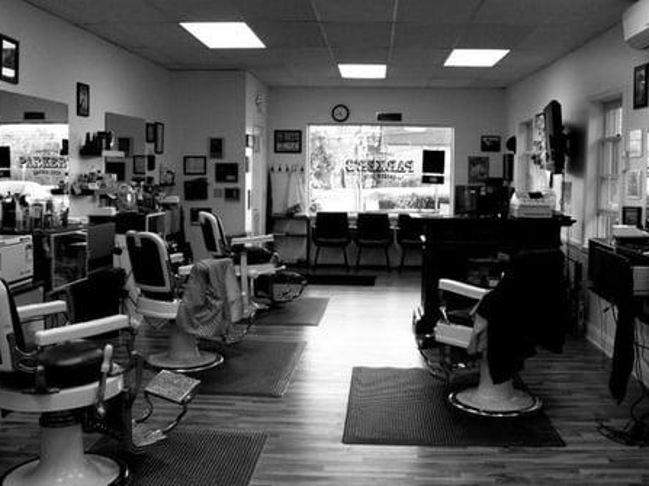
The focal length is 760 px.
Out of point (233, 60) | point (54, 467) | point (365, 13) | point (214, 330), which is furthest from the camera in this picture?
point (233, 60)

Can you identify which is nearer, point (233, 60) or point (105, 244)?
point (105, 244)

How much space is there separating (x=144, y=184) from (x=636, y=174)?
4867 mm

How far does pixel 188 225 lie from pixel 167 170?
809mm

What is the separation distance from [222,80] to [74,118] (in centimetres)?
318

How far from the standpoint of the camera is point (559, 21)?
600cm

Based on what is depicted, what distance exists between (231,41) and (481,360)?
4.31m

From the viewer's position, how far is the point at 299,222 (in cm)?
1100

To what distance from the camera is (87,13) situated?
20.0 feet

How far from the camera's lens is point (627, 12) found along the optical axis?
5093 mm

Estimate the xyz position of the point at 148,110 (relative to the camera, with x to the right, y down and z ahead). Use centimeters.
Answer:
(-197, -148, 853)

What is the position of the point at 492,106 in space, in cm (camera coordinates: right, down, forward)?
(242, -196, 1080)

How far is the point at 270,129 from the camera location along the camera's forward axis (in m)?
11.0

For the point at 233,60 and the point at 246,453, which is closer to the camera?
the point at 246,453

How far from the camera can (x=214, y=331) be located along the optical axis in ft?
16.3

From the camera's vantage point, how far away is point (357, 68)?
9063mm

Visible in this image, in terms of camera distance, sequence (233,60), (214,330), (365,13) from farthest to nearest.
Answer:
(233,60) → (365,13) → (214,330)

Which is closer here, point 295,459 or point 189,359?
point 295,459

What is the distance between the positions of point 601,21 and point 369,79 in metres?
4.38

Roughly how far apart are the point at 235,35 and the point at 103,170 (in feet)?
5.76

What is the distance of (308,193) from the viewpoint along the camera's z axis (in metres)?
11.2

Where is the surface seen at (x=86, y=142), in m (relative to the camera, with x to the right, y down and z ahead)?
(-2.07, -0.87, 6.64)

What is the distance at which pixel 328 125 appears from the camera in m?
11.0
